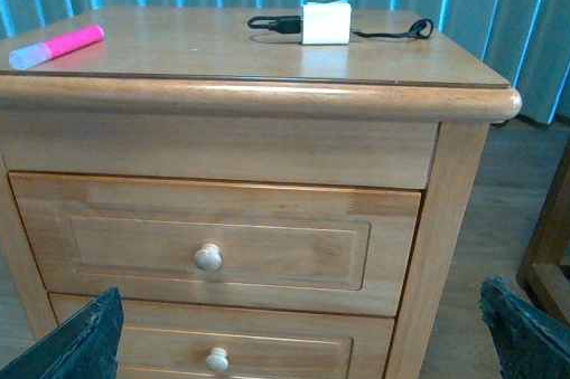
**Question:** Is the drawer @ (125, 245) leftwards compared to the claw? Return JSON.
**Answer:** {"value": true}

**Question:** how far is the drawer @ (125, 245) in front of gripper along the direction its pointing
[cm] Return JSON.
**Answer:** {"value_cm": 28.1}

